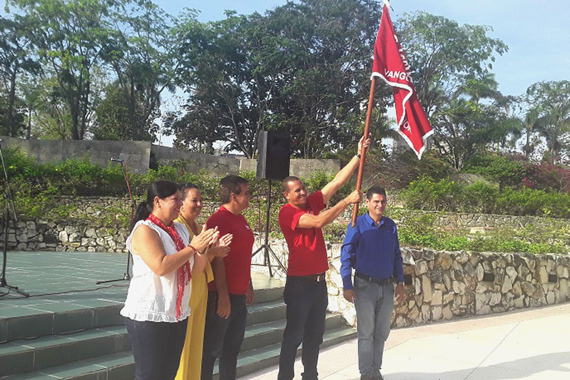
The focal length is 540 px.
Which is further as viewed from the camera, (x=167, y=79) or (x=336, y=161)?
(x=167, y=79)

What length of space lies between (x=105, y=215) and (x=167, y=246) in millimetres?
9797

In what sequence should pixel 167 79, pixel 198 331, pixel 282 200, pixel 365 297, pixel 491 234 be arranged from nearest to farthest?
pixel 198 331
pixel 365 297
pixel 491 234
pixel 282 200
pixel 167 79

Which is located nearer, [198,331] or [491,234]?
[198,331]

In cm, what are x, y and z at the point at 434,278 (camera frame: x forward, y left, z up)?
(752, -209, -125)

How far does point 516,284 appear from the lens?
8633mm

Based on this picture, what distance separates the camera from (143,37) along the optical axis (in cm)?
2519

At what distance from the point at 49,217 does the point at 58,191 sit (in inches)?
117

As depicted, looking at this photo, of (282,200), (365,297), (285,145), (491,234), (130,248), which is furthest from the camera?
(282,200)

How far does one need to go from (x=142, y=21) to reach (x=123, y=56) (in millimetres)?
2051

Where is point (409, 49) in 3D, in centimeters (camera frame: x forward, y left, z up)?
(2586, -599, 675)

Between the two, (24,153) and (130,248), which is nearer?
(130,248)

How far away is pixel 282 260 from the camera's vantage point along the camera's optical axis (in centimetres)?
805

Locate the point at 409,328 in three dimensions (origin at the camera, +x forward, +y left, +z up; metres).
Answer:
(7.07, -1.64, -1.82)

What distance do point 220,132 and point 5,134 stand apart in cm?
1015

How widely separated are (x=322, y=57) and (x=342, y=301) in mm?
21262

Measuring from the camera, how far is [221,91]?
26469mm

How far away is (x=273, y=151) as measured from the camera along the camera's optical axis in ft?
24.2

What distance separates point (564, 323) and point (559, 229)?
477 centimetres

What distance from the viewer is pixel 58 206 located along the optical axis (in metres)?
12.2

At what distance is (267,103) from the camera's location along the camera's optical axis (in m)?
27.2

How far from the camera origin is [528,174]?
2281 centimetres

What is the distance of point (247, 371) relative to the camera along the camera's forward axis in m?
4.82
